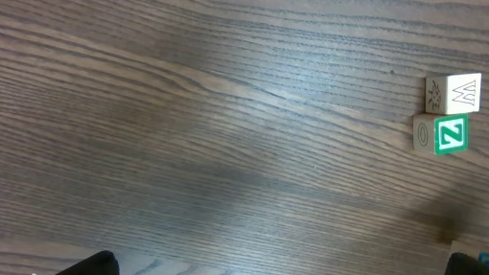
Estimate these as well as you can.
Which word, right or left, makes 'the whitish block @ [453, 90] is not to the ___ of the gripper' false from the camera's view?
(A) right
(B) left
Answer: A
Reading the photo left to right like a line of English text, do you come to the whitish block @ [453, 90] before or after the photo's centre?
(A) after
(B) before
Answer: A
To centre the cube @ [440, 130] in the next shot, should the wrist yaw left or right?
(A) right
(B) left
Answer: A
